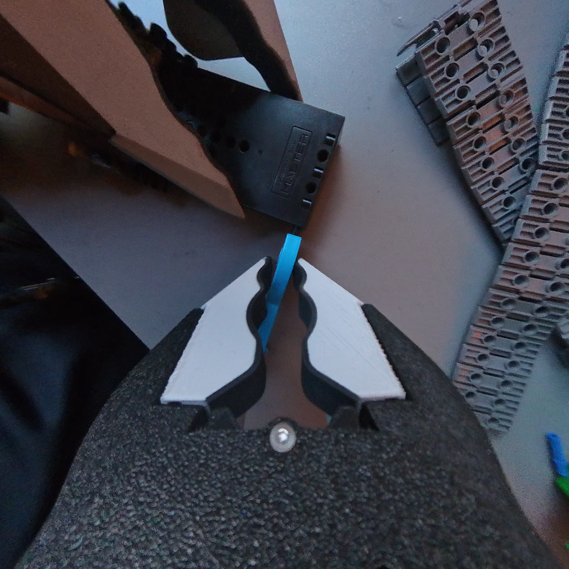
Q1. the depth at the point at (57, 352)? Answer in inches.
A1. Approx. 6.5 inches.

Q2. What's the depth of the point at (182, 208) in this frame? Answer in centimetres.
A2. Approx. 15.9 centimetres.

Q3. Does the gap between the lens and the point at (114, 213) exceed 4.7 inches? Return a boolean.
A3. True

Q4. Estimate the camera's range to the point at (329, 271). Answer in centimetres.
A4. Approx. 15.2 centimetres.

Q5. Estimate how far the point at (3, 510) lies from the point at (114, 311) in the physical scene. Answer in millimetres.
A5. Approx. 113 millimetres.

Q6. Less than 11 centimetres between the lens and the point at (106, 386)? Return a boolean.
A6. False

